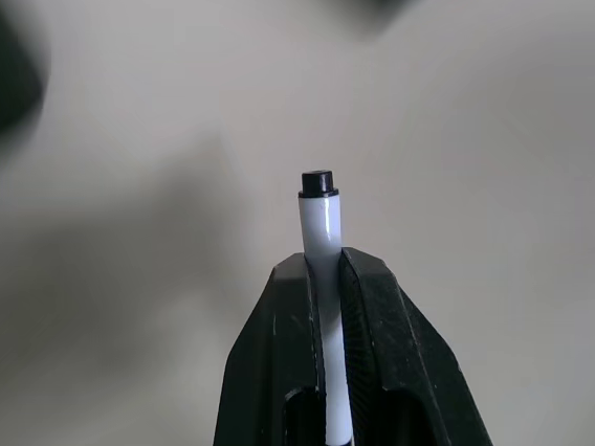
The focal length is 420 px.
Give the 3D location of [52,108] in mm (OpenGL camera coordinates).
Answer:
(-74, 35, -123)

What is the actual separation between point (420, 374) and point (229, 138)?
0.098 m

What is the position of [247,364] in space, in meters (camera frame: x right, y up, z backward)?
(-0.008, -0.023, -0.065)

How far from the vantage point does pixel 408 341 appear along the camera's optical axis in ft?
0.214

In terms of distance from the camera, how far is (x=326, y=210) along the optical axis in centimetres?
9.0

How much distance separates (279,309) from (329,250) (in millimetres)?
24

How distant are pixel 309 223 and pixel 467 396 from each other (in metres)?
0.046

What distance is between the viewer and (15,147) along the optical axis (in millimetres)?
119

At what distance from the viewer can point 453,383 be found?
0.061m

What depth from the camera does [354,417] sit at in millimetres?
69

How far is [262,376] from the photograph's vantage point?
63 millimetres

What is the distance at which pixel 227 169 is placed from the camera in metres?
0.133

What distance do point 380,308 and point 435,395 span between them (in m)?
0.016

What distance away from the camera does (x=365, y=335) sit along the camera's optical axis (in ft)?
0.221

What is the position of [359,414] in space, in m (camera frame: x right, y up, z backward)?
(0.010, -0.031, -0.066)

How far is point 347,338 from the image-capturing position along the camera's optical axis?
0.078 m
